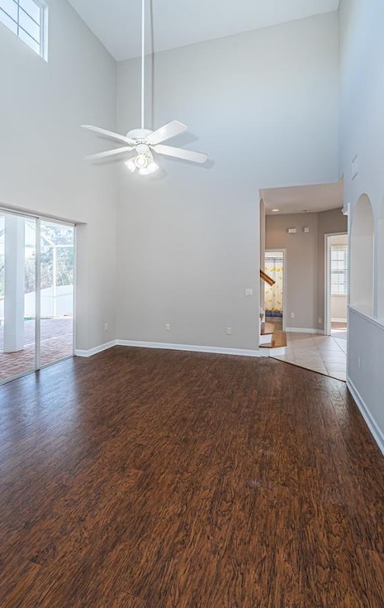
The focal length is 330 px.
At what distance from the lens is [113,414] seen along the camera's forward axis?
12.0 ft

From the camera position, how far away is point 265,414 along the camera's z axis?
372 cm

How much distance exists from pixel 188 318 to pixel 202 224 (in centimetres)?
185

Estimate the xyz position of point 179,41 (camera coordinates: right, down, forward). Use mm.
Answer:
(-240, -5067, 5998)

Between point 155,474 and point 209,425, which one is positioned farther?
point 209,425

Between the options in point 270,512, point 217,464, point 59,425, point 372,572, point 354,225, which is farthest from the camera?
point 354,225

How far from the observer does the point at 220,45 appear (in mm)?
5928

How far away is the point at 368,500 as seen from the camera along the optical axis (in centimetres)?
236

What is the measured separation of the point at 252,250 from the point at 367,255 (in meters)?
2.11

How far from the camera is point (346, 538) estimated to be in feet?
6.62

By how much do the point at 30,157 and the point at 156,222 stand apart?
2683mm

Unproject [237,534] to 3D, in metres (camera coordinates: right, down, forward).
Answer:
(0.26, 1.32, 2.02)

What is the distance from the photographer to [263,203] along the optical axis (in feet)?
23.0

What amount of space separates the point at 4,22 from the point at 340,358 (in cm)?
728

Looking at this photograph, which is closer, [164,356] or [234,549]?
[234,549]

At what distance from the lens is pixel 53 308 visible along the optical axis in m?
5.58

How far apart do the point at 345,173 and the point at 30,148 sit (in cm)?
456

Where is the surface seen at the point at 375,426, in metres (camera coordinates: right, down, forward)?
(1.71, 1.12, 3.25)

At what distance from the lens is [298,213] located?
341 inches

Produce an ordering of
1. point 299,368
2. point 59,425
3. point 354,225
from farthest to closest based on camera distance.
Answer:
point 299,368 > point 354,225 > point 59,425

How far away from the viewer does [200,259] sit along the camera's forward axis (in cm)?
637

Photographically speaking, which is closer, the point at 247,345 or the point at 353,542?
the point at 353,542

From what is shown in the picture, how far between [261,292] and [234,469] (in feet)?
16.0
